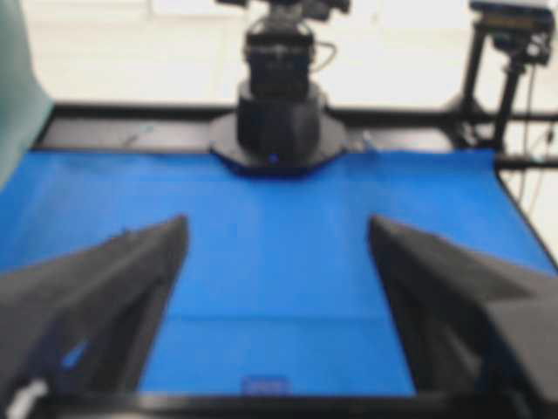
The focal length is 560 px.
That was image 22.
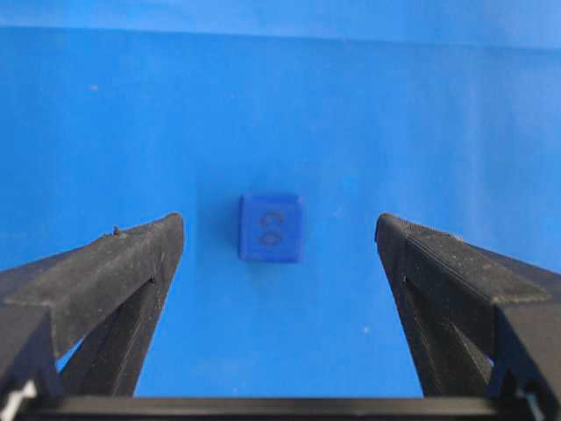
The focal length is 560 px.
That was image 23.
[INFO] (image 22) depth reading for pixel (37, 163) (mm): 771
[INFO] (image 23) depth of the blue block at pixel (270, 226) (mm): 317
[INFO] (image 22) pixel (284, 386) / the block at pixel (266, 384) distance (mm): 14
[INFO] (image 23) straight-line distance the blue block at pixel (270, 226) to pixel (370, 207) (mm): 82
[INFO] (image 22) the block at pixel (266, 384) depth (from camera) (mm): 409
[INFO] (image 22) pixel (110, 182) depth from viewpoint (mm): 736
